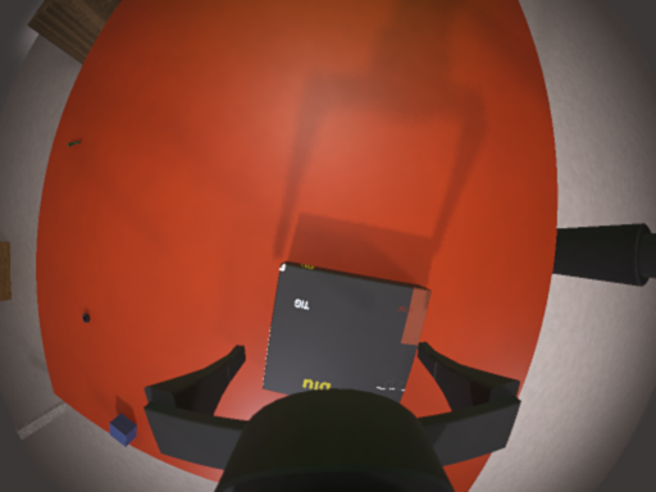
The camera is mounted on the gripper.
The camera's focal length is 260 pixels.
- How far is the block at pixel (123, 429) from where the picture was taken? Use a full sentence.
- By my estimate, the block at pixel (123, 429) is 18.1 centimetres from the camera.
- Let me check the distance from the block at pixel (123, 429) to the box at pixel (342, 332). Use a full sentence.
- distance from the block at pixel (123, 429) to the box at pixel (342, 332) is roughly 28.1 centimetres
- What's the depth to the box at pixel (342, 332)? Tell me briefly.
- The depth at the box at pixel (342, 332) is 16.9 centimetres.
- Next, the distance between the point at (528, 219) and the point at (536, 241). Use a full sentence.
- Measured in 3D, the distance from the point at (528, 219) to the point at (536, 241) is 2.2 centimetres.
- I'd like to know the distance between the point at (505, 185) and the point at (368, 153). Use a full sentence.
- From the point at (505, 185) to the point at (368, 153) it is 12.8 centimetres.
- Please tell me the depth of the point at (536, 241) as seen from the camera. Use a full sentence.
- The point at (536, 241) has a depth from the camera of 19.4 centimetres.
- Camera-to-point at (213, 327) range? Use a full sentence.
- The range from the camera to the point at (213, 327) is 19.8 centimetres.
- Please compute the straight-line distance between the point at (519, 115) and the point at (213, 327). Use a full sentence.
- Between the point at (519, 115) and the point at (213, 327), the distance is 34.7 centimetres.
